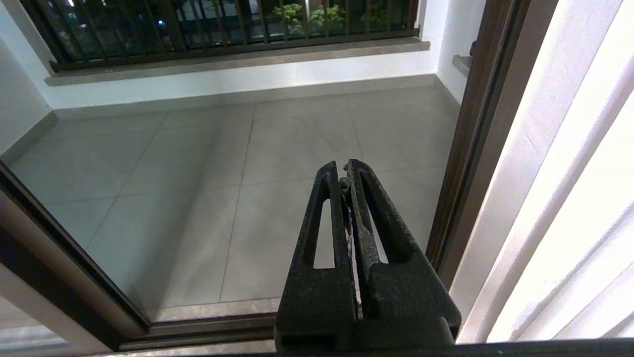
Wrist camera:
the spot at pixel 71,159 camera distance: 1.65 meters.
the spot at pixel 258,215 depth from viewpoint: 1.29 meters.
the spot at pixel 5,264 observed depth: 0.70 meters.
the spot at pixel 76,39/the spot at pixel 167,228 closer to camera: The spot at pixel 167,228.
